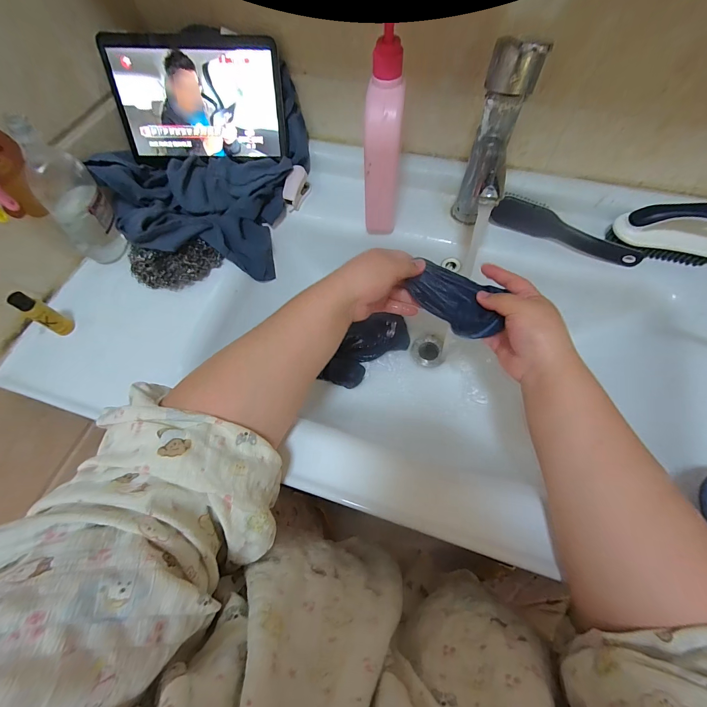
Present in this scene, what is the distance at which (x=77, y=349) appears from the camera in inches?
16.35

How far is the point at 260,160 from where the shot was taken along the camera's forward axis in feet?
1.574

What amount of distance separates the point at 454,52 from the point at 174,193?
40.1 cm

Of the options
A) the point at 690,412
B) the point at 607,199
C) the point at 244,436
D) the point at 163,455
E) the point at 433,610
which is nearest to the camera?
the point at 163,455

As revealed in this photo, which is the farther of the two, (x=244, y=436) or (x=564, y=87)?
(x=564, y=87)

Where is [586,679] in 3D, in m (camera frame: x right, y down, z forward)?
(0.150, 0.210, 0.209)

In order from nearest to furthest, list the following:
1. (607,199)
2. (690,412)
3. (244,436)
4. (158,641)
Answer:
(158,641) → (244,436) → (690,412) → (607,199)

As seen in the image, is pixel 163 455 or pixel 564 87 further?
pixel 564 87

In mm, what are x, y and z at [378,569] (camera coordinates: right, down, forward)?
(24, 214, 320)

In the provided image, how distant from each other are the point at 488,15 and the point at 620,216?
0.937 ft

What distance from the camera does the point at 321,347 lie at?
1.114 feet

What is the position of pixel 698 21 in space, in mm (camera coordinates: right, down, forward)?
(327, -316, 308)

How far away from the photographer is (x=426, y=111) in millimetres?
440

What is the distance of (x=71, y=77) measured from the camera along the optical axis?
1.294ft

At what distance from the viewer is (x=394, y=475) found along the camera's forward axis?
0.372m

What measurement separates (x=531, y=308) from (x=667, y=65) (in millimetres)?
295

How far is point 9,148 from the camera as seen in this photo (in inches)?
14.06

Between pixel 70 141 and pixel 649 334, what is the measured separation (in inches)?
30.53

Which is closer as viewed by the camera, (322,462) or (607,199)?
(322,462)

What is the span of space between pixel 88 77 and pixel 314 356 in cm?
46.6

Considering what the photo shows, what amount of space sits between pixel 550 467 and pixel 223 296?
0.436 meters

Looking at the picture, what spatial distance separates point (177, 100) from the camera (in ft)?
1.426

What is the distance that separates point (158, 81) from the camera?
1.401 feet
